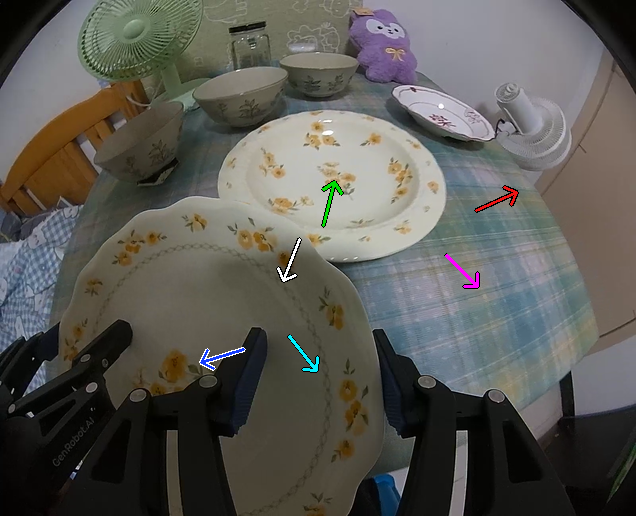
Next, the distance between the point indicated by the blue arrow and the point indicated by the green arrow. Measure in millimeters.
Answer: 188 mm.
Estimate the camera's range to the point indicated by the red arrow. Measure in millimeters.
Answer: 241 mm.
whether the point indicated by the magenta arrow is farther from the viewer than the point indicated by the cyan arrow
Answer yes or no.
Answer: Yes.
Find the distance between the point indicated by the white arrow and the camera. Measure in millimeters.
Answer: 123 mm.
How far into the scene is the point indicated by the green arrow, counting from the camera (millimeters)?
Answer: 222 mm.
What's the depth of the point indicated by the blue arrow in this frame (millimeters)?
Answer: 122 mm.
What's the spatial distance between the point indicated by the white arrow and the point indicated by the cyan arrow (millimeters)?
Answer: 47 mm.
